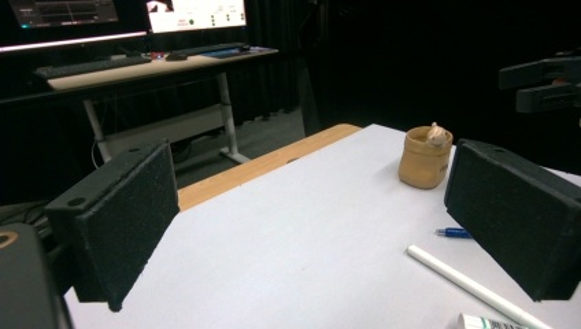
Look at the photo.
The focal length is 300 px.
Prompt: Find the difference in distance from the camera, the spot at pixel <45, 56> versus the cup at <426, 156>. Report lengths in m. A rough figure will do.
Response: 0.9 m.

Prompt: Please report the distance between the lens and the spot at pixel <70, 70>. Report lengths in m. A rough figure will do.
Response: 1.2 m.

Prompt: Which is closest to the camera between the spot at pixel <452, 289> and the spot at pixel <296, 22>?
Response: The spot at pixel <452, 289>.

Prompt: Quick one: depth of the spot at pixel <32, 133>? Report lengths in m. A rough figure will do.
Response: 1.4 m.

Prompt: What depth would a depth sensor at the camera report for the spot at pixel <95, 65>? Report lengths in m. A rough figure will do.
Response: 1.3 m.

